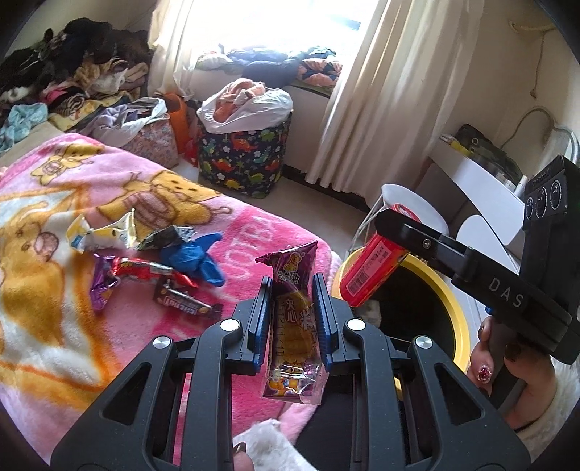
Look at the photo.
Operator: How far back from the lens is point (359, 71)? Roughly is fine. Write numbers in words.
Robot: nine hundred thirty millimetres
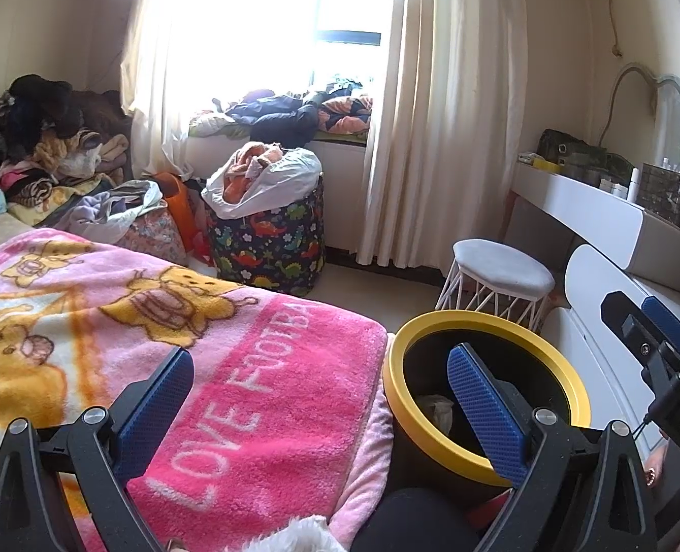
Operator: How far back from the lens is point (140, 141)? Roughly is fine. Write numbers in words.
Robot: one thousand three hundred ninety-eight millimetres
